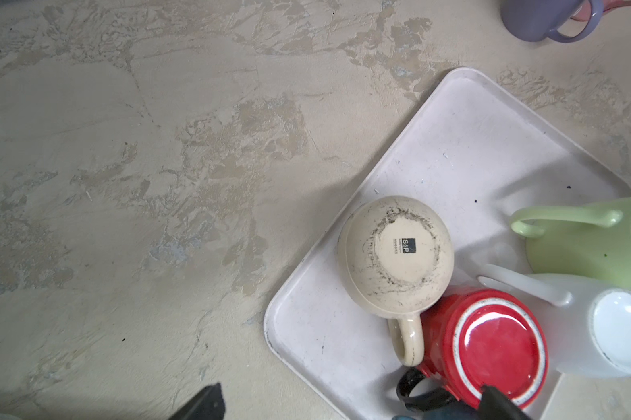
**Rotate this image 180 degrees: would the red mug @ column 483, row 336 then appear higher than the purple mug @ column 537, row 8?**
yes

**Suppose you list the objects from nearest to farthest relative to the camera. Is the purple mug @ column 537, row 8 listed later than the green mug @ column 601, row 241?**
yes

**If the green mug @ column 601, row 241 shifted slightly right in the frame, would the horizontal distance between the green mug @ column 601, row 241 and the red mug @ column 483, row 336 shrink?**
no

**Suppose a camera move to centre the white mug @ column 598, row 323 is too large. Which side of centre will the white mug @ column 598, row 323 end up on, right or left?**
left

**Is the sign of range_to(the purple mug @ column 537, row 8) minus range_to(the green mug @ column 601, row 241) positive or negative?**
positive

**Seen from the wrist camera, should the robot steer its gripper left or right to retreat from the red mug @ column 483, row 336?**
left

